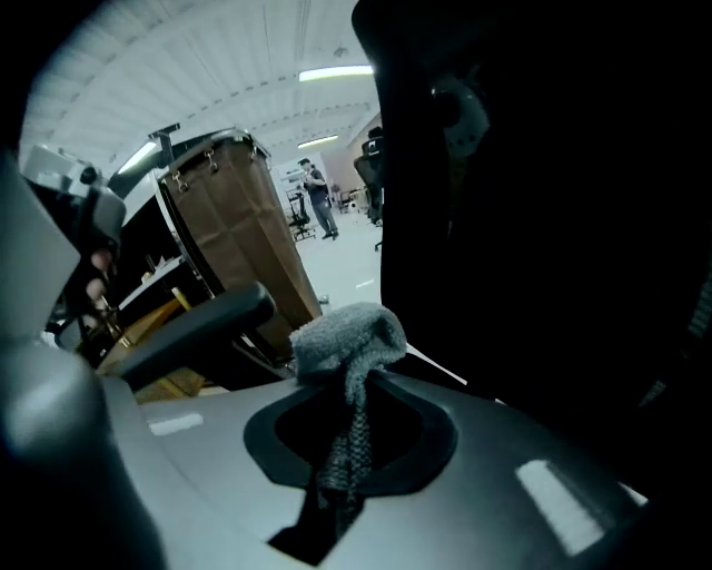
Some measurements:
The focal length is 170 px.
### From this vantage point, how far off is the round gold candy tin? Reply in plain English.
I don't see a round gold candy tin.

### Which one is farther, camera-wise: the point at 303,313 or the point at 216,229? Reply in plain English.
Looking at the point at 303,313 and the point at 216,229, the one further back is the point at 303,313.

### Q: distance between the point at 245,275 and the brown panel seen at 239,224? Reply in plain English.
The Euclidean distance from the point at 245,275 to the brown panel seen at 239,224 measures 19cm.

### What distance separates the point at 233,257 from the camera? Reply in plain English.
The point at 233,257 appears at a camera distance of 51cm.

